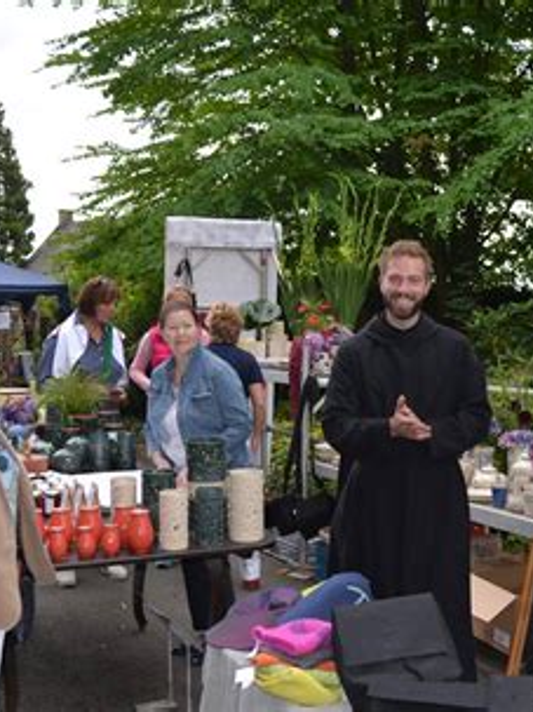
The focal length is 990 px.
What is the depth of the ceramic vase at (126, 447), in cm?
473.0
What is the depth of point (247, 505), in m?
3.627
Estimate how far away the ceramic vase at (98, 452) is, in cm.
467.2
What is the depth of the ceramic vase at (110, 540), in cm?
343.8
